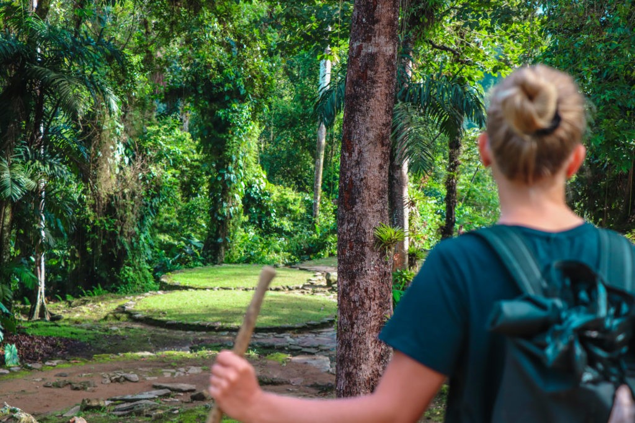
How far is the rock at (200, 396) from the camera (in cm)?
681.2
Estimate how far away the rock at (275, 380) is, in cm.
750.0
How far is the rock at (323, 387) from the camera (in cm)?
739.5
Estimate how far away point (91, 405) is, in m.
6.312
